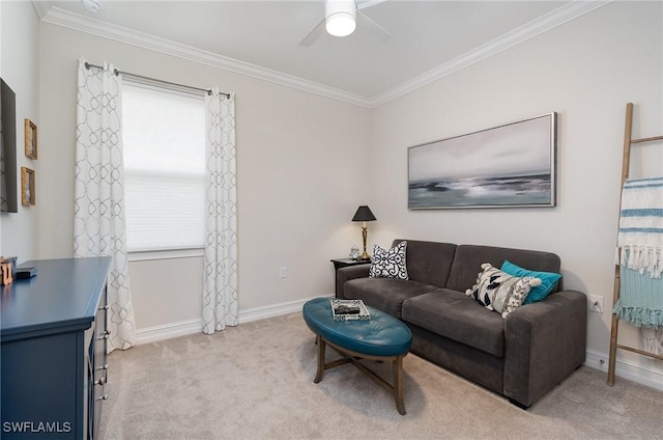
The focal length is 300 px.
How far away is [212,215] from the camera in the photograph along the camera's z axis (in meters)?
3.01

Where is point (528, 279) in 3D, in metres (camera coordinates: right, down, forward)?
(1.34, 0.40, 2.07)

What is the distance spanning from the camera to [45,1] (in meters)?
2.21

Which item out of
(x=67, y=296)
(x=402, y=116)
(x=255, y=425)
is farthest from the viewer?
(x=402, y=116)

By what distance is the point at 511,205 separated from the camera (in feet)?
9.00

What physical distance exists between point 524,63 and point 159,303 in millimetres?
3927

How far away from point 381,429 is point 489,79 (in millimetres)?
3025

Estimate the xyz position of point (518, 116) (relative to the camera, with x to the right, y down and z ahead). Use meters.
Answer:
(1.66, -0.91, 2.69)

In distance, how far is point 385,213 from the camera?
161 inches

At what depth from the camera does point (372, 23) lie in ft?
6.70

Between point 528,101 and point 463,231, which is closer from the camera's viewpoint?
point 528,101

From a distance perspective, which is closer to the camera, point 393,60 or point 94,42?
point 94,42

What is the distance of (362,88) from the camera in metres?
3.86

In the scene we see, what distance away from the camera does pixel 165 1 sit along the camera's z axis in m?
2.28

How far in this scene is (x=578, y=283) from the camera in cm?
235

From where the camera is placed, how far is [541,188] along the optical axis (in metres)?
2.53

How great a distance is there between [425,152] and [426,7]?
4.83 feet

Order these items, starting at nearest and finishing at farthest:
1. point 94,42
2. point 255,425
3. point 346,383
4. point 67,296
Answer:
point 67,296
point 255,425
point 346,383
point 94,42

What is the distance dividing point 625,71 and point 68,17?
4179 mm

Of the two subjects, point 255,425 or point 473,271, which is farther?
point 473,271

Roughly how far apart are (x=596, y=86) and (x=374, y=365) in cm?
266

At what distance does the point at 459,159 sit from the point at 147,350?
11.2 feet

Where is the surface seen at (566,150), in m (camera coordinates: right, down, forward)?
(1.87, -0.55, 2.42)
